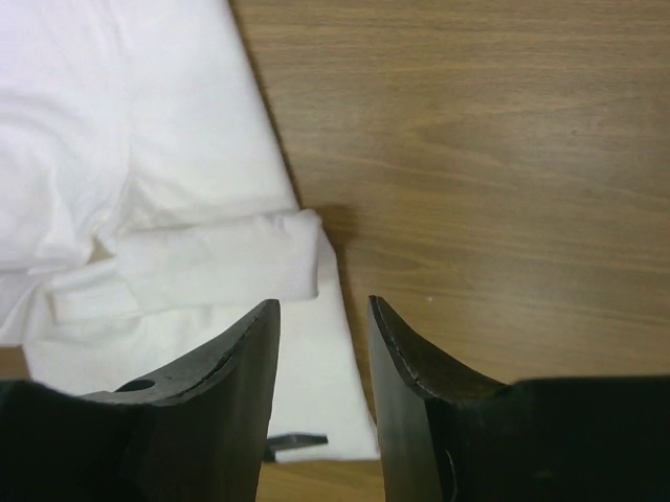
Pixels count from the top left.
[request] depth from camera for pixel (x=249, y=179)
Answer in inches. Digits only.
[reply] 9.0
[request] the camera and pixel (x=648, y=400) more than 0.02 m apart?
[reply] Yep
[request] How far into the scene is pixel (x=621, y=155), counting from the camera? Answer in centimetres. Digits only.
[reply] 19.1
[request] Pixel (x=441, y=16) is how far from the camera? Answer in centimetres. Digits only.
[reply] 19.1
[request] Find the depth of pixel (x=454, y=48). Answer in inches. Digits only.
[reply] 7.6
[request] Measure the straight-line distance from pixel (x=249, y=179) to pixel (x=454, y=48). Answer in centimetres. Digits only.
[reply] 12.3
